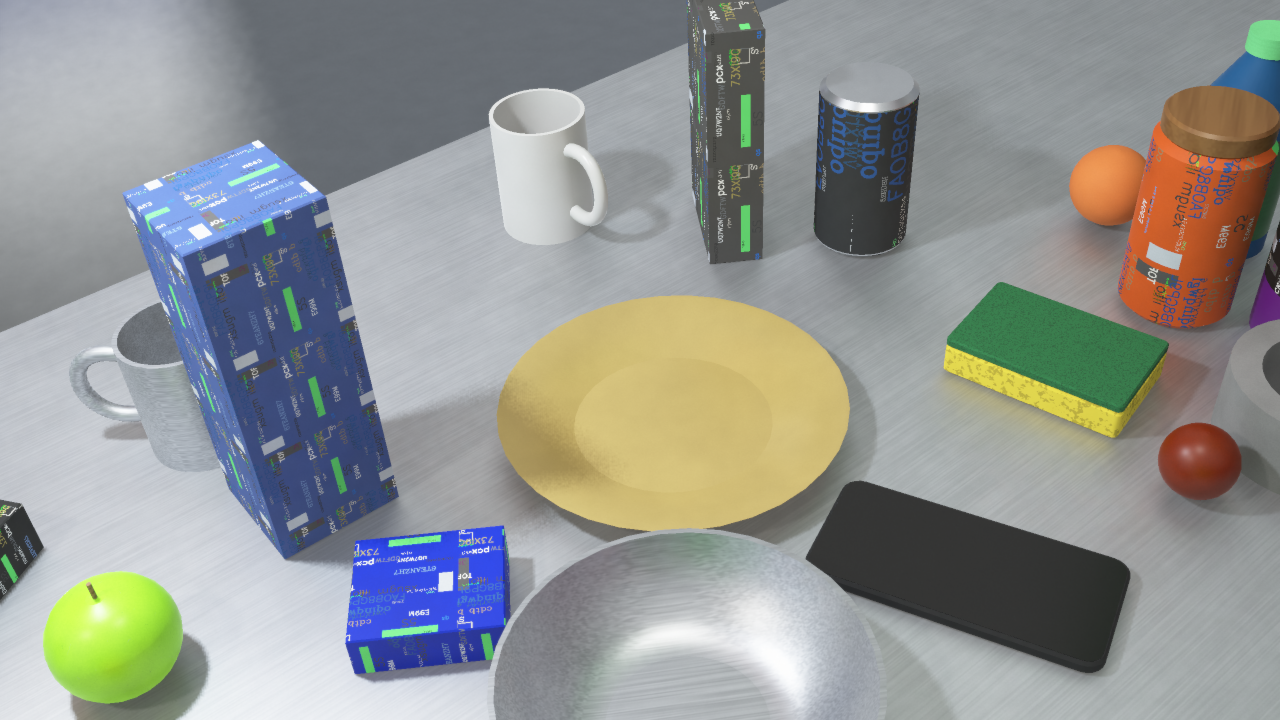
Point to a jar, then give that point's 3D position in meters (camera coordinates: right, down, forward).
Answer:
(1198, 205), at (0.335, -0.093, 0.775)

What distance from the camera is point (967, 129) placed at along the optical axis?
1.046 metres

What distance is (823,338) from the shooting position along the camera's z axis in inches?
33.47

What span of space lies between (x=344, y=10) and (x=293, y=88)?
1.322 feet

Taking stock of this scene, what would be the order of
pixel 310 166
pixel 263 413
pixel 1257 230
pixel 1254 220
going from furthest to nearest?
pixel 310 166 > pixel 1257 230 > pixel 1254 220 > pixel 263 413

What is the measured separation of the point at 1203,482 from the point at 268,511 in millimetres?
505

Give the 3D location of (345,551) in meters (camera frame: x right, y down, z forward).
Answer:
(-0.165, 0.108, 0.727)

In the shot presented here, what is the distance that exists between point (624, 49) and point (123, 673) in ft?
8.234

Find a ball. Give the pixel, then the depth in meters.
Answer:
[1107,184], 0.895 meters

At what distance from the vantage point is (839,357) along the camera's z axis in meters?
0.835

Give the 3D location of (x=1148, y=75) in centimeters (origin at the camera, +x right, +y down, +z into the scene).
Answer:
(43.2, -24.2, 109.9)

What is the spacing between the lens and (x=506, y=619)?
2.154 feet

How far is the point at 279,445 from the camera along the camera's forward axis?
68.1 centimetres

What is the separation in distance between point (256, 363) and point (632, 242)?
364 mm

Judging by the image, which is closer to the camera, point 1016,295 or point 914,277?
point 1016,295

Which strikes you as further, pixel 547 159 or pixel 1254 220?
pixel 547 159

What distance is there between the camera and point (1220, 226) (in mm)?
781

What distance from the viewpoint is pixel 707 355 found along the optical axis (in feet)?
2.737

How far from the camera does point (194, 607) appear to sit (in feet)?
2.300
